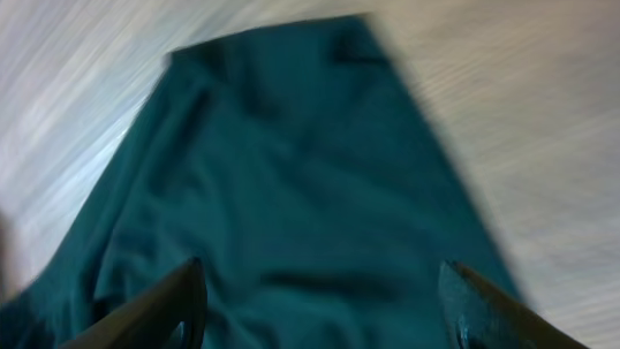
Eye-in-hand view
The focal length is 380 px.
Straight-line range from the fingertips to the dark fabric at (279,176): 18.2 centimeters.
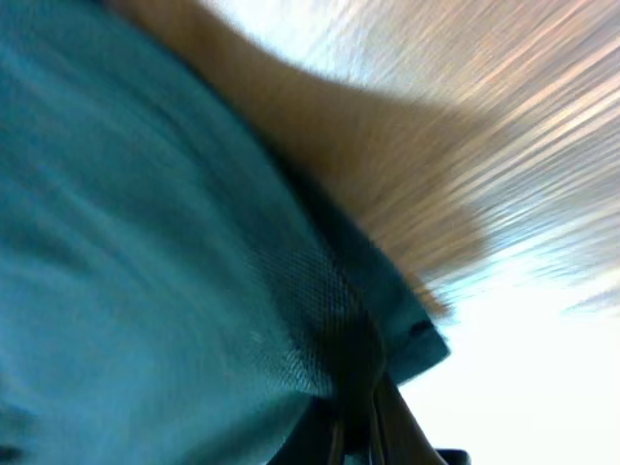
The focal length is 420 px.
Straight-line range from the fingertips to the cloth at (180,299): 7.6 centimeters.
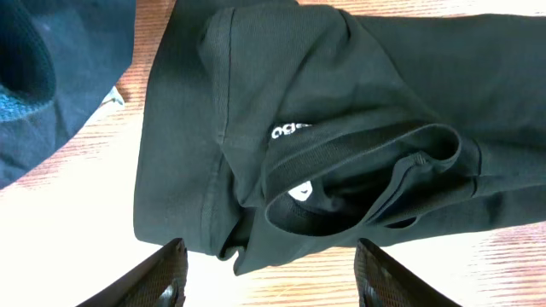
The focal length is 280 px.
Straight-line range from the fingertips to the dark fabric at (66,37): 12.7 centimeters.
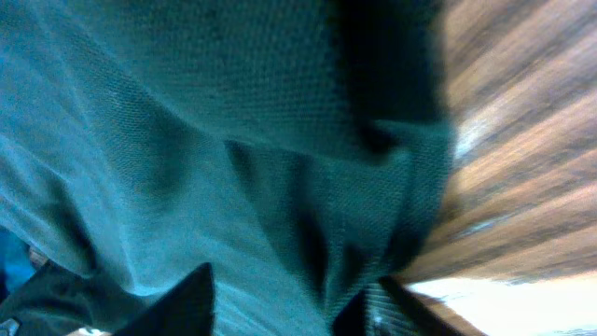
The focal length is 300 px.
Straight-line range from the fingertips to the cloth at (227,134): 4.9 centimeters.
